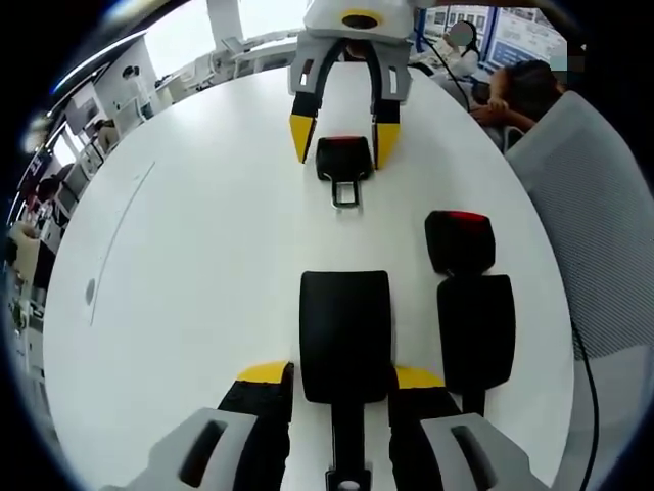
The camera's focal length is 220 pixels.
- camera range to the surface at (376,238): 16.4 cm.
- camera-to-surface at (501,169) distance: 20.4 cm.
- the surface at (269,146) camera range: 22.2 cm.
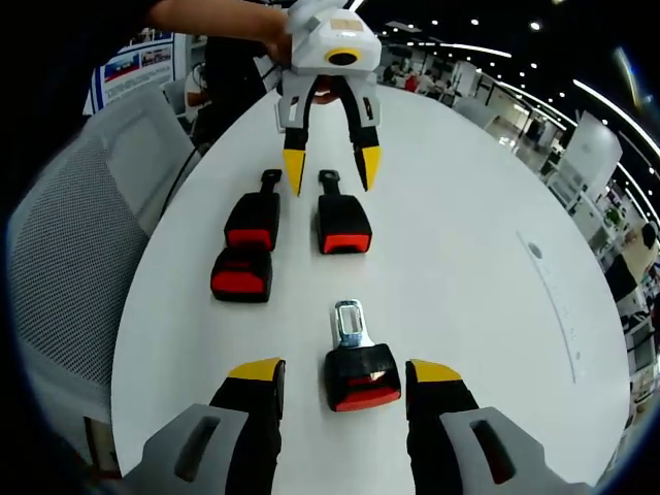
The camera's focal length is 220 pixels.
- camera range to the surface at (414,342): 17.7 cm.
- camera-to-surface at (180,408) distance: 11.0 cm.
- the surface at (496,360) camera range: 16.8 cm.
